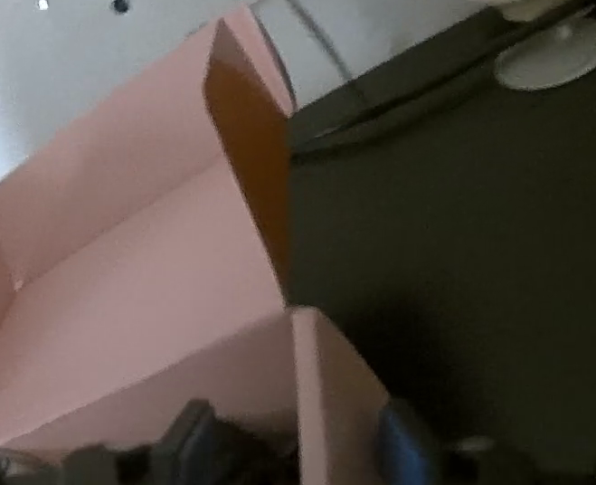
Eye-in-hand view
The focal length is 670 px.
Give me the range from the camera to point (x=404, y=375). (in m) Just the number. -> 0.212
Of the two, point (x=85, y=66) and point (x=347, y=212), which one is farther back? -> point (x=85, y=66)
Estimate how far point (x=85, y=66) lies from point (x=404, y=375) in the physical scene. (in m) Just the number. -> 0.294
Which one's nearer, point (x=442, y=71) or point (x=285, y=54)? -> point (x=442, y=71)
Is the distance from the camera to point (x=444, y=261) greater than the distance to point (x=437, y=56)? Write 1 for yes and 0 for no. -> 0
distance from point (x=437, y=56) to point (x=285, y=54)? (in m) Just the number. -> 0.095
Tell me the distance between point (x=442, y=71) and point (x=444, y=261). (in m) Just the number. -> 0.137
